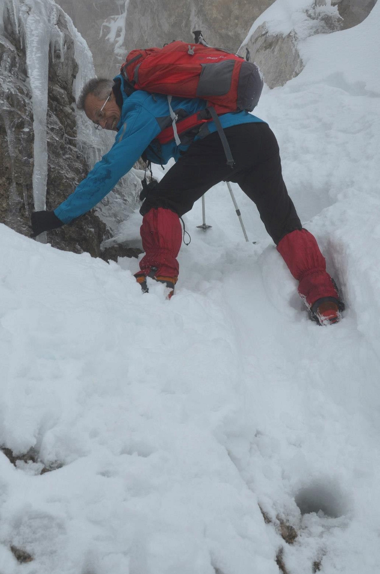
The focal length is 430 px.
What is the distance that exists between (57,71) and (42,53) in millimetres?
250

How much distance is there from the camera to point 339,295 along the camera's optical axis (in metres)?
2.62

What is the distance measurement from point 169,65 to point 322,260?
1579mm

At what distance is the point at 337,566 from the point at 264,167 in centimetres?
225

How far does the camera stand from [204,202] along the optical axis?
14.8 ft

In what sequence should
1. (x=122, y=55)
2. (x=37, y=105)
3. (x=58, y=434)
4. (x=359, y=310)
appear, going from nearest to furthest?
(x=58, y=434)
(x=359, y=310)
(x=37, y=105)
(x=122, y=55)

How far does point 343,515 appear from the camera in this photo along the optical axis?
1716 millimetres

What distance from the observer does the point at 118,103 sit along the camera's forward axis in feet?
9.73

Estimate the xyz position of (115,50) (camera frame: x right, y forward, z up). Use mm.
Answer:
(-3593, 19780, 11381)

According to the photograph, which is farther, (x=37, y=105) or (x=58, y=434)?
(x=37, y=105)

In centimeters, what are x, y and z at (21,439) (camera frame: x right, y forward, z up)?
(-54, 140, -49)

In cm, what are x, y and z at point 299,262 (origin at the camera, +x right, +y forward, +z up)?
(68, 266, 16)

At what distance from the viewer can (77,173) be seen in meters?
3.56

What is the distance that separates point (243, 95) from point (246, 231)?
163 centimetres

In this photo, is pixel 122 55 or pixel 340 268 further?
pixel 122 55

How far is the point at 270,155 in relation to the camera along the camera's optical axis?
2907 millimetres

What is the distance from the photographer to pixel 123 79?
289cm

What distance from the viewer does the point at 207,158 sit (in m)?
2.83

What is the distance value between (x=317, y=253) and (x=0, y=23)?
9.61ft

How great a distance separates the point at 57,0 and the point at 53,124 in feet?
75.6

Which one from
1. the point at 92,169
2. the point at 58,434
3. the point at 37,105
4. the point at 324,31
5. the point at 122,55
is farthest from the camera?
the point at 122,55

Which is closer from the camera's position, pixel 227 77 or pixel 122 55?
pixel 227 77

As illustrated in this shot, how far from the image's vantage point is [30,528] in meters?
1.23
